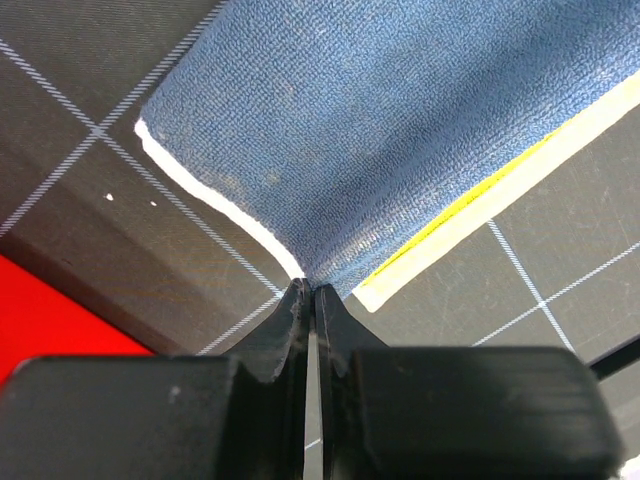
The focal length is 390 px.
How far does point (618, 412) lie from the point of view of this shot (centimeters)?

I'd estimate 28.2 centimeters.

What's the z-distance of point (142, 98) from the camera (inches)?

5.9 inches, roughly.

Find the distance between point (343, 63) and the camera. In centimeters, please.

Approximately 13.5 centimeters.

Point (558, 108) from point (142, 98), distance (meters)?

Straight line: 0.149 meters.

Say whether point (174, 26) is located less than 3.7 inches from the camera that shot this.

no

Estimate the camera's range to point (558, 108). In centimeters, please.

12.9 centimeters from the camera.

